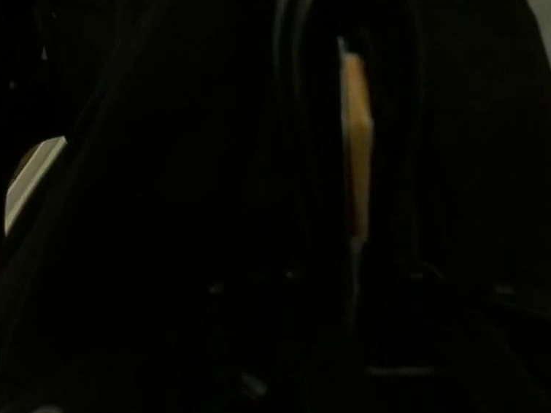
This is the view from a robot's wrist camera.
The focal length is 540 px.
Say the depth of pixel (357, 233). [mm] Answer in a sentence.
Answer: Seen from the camera, pixel (357, 233) lies at a depth of 152 mm.
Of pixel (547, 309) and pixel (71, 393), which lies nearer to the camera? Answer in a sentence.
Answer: In the depth comparison of pixel (547, 309) and pixel (71, 393), the closer one is pixel (71, 393).
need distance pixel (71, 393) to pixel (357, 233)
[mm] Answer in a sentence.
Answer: The real-world distance between pixel (71, 393) and pixel (357, 233) is approximately 90 mm.
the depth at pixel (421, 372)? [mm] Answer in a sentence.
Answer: Seen from the camera, pixel (421, 372) lies at a depth of 100 mm.
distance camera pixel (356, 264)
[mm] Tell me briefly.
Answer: Judging by eye, pixel (356, 264) is 142 mm from the camera.
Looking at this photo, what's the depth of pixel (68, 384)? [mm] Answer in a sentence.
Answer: From where the picture was taken, pixel (68, 384) is about 87 mm away.
